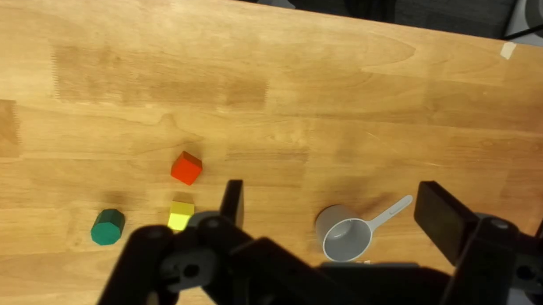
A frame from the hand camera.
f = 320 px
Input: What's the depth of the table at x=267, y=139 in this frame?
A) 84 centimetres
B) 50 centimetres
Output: B
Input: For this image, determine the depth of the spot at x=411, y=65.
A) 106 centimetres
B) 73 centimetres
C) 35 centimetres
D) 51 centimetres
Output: D
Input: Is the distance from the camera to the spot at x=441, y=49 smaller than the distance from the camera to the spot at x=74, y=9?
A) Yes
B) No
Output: B
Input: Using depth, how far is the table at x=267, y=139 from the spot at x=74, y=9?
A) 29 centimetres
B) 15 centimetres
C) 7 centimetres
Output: A
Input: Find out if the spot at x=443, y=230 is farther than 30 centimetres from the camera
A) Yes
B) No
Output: B
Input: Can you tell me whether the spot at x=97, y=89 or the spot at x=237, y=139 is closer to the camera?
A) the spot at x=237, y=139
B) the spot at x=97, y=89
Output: B
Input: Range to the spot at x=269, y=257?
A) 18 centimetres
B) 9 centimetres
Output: B
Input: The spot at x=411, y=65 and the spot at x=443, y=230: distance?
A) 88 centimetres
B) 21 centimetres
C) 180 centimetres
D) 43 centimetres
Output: D
